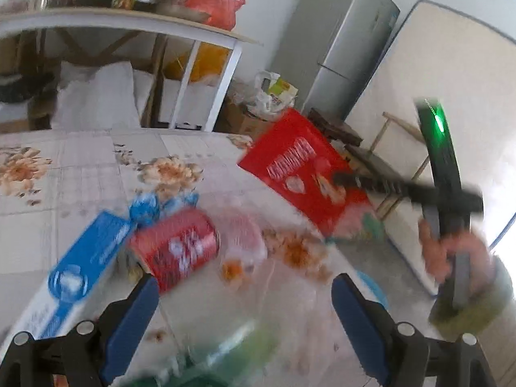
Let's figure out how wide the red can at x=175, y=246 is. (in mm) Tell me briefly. Maybe 58 mm.
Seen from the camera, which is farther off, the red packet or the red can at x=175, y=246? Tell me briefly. The red packet is deeper.
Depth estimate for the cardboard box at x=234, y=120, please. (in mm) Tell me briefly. Maybe 1520 mm.
